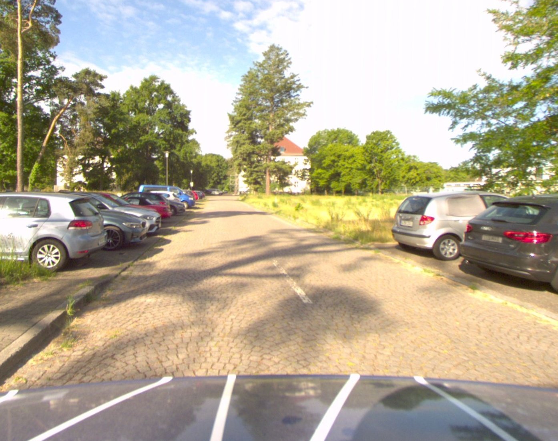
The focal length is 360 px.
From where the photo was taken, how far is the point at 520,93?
11.8 meters

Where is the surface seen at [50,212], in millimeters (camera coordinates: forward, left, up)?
(6305, 4303, 135)

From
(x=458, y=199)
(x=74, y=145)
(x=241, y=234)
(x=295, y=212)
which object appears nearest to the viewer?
(x=458, y=199)

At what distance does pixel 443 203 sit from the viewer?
855cm

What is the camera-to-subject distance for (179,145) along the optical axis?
7585 centimetres

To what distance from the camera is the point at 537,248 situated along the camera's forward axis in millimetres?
5769

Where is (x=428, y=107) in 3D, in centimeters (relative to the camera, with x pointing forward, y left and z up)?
(1189, -455, 357)

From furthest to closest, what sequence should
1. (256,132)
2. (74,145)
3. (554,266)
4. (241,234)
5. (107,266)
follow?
(256,132), (74,145), (241,234), (107,266), (554,266)

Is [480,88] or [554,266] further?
[480,88]

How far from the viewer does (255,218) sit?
21024mm

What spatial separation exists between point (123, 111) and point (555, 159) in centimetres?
6565

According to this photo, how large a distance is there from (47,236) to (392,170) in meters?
58.3

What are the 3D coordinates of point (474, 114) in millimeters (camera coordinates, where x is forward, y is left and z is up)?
(12198, -6048, 3365)

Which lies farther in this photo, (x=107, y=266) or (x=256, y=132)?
(x=256, y=132)

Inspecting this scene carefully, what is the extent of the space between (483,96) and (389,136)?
53.6 metres

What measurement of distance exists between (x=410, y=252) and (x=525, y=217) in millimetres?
2842

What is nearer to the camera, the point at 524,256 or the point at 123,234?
the point at 524,256

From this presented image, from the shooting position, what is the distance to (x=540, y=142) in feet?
34.3

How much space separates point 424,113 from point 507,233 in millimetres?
7107

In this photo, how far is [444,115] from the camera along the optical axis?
1205 centimetres

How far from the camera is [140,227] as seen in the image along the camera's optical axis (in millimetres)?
9509

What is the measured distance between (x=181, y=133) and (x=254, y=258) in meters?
73.6

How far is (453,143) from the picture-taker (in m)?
10.6
